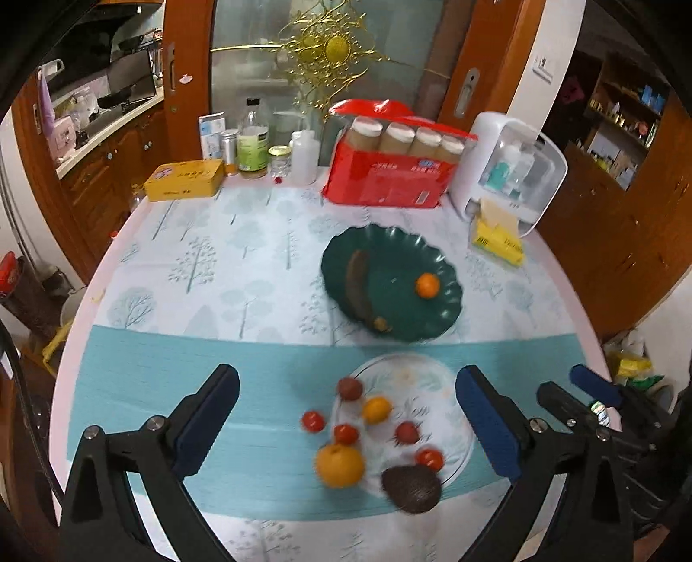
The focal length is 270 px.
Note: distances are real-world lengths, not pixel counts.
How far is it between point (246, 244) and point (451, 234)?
1.438ft

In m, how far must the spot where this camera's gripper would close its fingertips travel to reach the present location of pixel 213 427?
0.071

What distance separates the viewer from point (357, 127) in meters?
0.400

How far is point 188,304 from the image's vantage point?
1.146 feet

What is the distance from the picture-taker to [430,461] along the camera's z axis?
25.6 centimetres

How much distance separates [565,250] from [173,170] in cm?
241.7

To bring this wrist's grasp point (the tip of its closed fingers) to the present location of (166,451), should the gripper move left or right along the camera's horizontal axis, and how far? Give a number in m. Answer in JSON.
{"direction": "left", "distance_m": 0.054}

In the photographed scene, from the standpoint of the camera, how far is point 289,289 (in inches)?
15.71

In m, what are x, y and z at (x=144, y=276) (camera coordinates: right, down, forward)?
(-0.341, -0.028, 0.360)

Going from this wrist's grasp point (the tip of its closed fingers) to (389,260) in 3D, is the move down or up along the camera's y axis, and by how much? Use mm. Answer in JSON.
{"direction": "up", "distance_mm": 92}

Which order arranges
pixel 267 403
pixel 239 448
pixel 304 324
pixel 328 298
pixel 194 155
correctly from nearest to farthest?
pixel 239 448 < pixel 267 403 < pixel 304 324 < pixel 328 298 < pixel 194 155

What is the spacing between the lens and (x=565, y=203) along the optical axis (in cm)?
151.5

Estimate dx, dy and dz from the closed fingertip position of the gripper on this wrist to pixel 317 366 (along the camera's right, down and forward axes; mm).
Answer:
(-34, 60, 204)

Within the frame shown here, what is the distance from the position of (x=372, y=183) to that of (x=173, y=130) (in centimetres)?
56.5

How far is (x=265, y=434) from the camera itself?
0.270 m

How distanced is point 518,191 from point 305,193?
521 mm

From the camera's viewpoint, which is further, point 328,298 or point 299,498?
point 328,298

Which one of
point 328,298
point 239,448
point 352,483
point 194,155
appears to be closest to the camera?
point 352,483

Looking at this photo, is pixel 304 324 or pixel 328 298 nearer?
pixel 304 324

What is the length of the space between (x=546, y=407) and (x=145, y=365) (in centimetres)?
43.6

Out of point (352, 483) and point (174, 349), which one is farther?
point (174, 349)

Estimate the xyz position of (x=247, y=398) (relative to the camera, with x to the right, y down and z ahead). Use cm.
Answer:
(-11.8, 12.9, 29.1)

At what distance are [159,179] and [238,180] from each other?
0.196m

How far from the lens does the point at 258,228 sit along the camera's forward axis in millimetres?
468

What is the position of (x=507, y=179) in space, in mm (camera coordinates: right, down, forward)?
(413, -289, 538)

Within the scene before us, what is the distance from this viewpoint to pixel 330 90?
508mm

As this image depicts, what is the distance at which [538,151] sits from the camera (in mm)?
491
